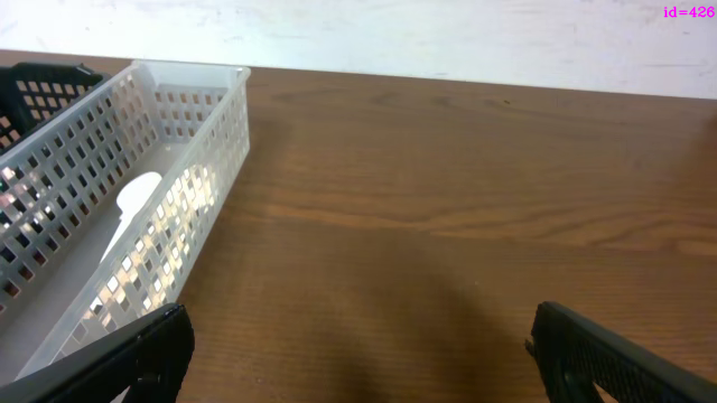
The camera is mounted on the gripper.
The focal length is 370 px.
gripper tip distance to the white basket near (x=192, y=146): 210 millimeters
